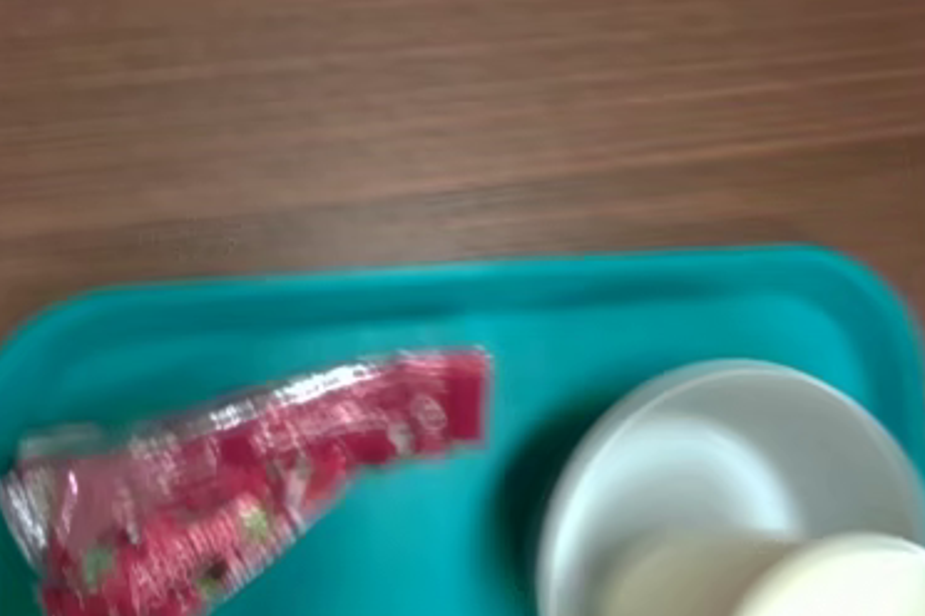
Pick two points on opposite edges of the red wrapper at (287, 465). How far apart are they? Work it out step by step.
Physical span ~ 12.8 cm
Opposite edges: (40, 573), (487, 379)
Apparent span = sqrt((487 - 40)**2 + (573 - 379)**2) = 487 px
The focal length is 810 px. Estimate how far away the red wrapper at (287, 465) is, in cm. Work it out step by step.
Depth = focal length * physical span / apparent span = 810 * 12.8 / 487 = 21.3 cm
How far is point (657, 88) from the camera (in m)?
0.276
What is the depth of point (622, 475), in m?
0.252
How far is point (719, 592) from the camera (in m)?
0.187
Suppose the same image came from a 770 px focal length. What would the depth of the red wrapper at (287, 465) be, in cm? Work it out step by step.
Depth = focal length * physical span / apparent span = 770 * 12.8 / 487 = 20.2 cm
